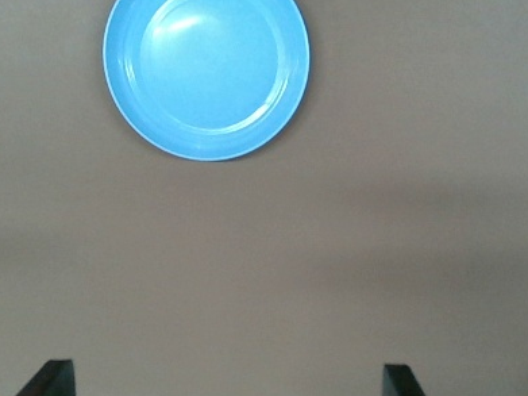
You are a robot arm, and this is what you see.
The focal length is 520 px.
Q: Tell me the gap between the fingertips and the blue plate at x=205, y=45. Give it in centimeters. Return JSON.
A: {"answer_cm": 41.3}
